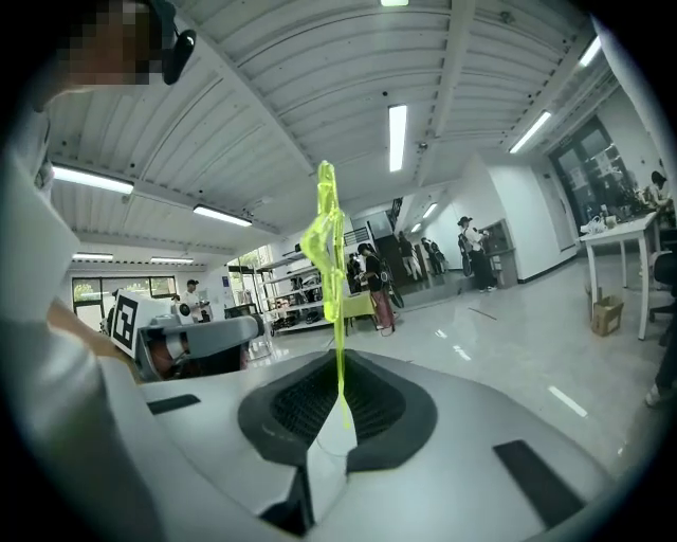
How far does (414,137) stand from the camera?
2.027 m

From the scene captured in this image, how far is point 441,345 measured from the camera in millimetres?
1567

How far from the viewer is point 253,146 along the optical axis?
1.625m

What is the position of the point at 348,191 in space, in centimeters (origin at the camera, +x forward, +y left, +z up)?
(342.6, -16.4, 183.2)

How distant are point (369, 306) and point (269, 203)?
2.869 meters

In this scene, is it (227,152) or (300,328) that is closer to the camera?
(227,152)

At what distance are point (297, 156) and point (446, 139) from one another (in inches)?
99.91

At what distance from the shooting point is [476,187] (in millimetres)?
2708

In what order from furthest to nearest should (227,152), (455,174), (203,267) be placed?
(203,267)
(455,174)
(227,152)

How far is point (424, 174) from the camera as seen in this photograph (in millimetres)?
2847

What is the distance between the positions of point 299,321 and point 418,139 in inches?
183.24

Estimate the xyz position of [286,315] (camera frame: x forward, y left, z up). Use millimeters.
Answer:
(4180, 1522, -1240)

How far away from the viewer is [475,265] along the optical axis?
2.839 meters

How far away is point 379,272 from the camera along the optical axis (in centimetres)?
272.0

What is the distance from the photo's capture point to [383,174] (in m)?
3.002

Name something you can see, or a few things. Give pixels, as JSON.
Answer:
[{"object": "star stick", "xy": [327, 238]}]

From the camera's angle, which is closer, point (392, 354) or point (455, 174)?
point (392, 354)

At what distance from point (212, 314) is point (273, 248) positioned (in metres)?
3.230
